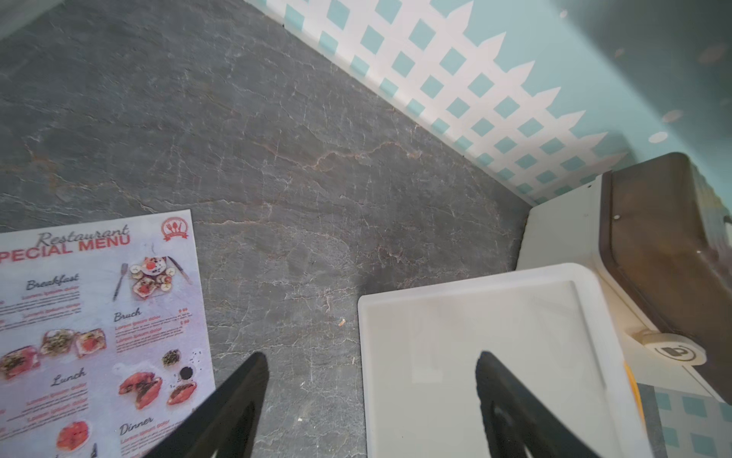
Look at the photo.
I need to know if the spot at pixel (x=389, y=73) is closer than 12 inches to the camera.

No

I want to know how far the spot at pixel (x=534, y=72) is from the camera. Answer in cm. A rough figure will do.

38 centimeters

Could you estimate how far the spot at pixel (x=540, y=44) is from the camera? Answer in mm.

353 millimeters

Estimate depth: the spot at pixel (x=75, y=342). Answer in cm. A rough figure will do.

20 centimeters

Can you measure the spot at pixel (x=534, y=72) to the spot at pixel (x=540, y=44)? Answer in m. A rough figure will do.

0.04 meters

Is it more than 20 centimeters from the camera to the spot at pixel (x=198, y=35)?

Yes

